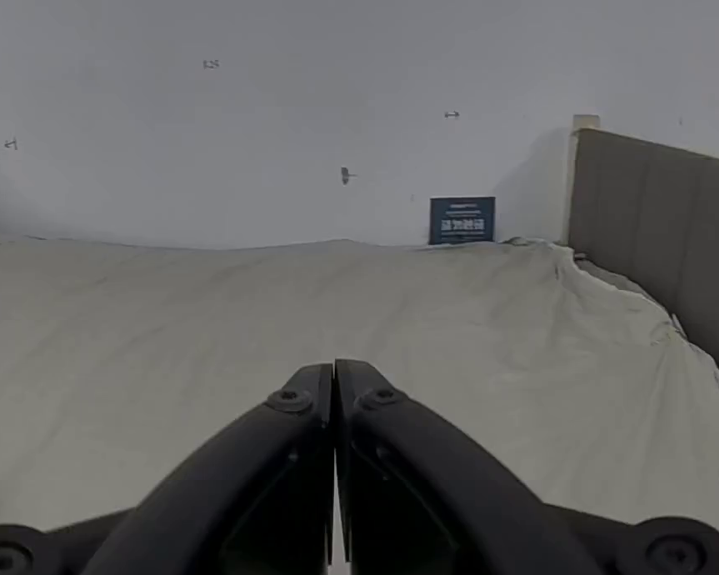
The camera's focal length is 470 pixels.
> Please report the distance between the lens and the surface at (92, 52).
1. 21.5 centimeters 2. 99.9 centimeters 3. 10.0 centimeters 4. 46.4 centimeters
2
> What distance is there between the surface at (484, 62) and the surface at (536, 175)?
1. 18.9 centimeters 2. 33.6 centimeters
2
> Can you measure the surface at (230, 473) to the surface at (92, 52)?
1. 130.4 centimeters 2. 209.8 centimeters 3. 50.4 centimeters 4. 81.1 centimeters
1
> Distance from the surface at (261, 117) to the surface at (546, 422)?
1. 195.1 centimeters 2. 410.9 centimeters 3. 92.7 centimeters 4. 865.2 centimeters
3
> Which is nearer in depth, the surface at (536, 175) or the surface at (230, 473)?
1. the surface at (230, 473) 2. the surface at (536, 175)
1
